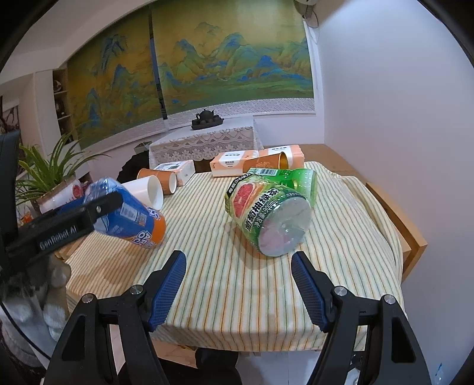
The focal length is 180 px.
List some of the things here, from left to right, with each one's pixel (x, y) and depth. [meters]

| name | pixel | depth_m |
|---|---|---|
| white paper cup | [148, 190] | 0.330 |
| brown paper cup | [168, 179] | 0.396 |
| white lace tablecloth | [184, 143] | 1.102 |
| dark teapot | [206, 115] | 1.254 |
| orange and white tissue pack | [231, 163] | 0.436 |
| brown paper cup | [279, 160] | 0.347 |

